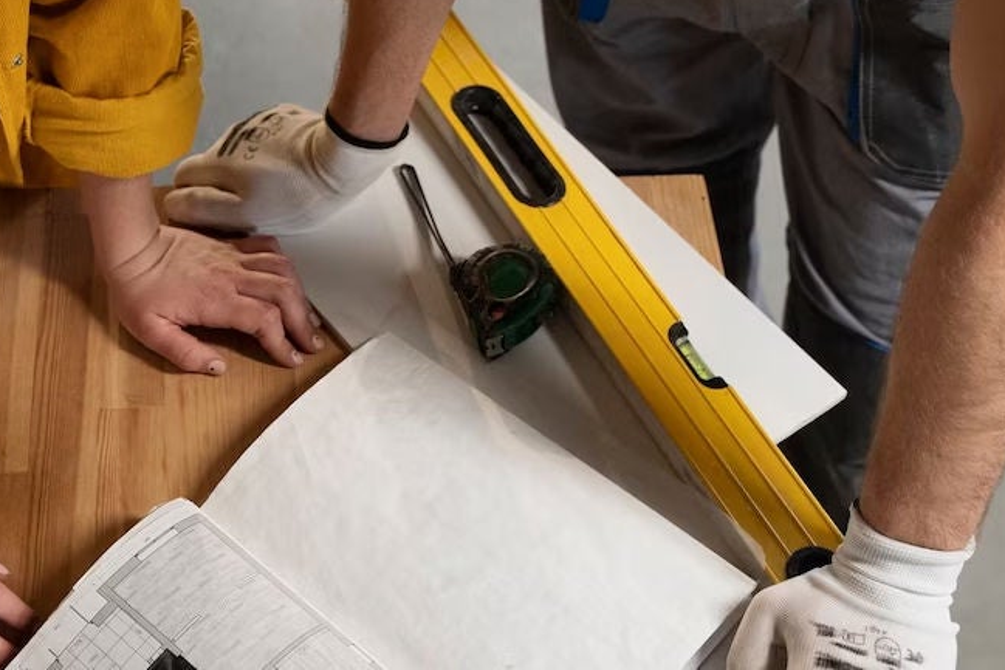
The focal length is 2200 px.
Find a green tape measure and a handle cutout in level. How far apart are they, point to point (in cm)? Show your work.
Green tape measure: at (493, 282), depth ≈ 163.9 cm
Handle cutout in level: at (508, 146), depth ≈ 174.4 cm
Offset in the image plane ≈ 10.6 cm
Depth offset = 174.4 - 163.9 = 10.5 cm
Straight-line distance = √(offset in the image plane² + depth offset²) = √(10.6² + 10.5²) = 14.9 cm
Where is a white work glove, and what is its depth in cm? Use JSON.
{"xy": [274, 174], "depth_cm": 170.8}
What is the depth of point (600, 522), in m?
1.530
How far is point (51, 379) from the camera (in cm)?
162.0
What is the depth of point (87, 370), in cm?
162.7
